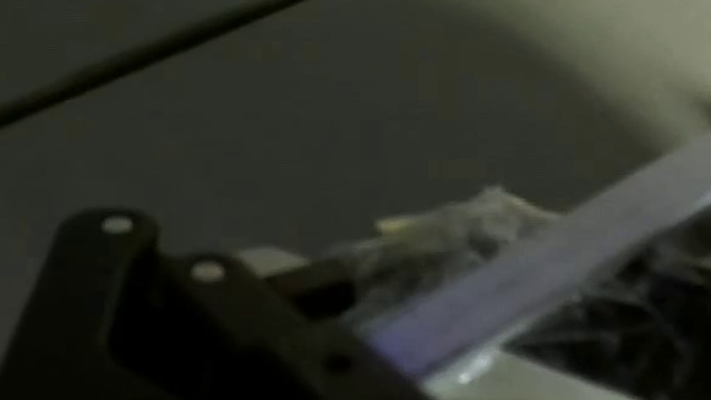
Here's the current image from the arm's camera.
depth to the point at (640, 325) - 6 inches
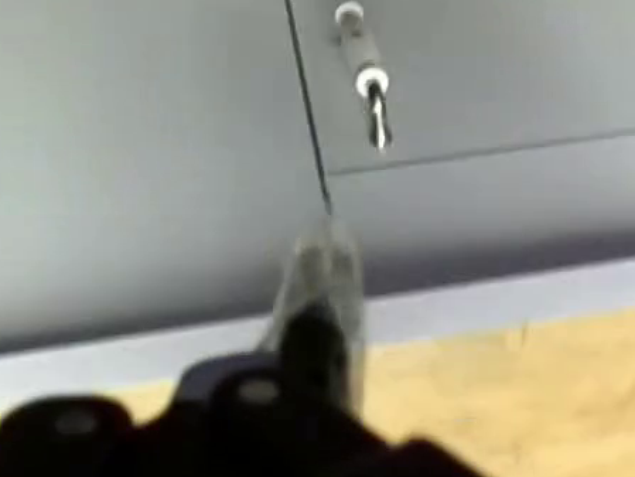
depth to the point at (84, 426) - 4 inches
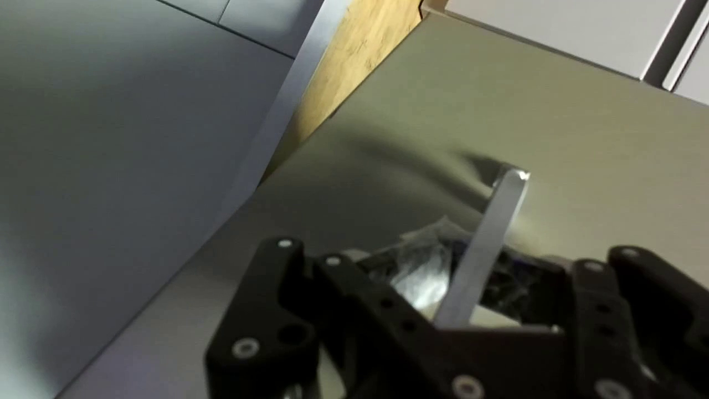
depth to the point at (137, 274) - 19 inches
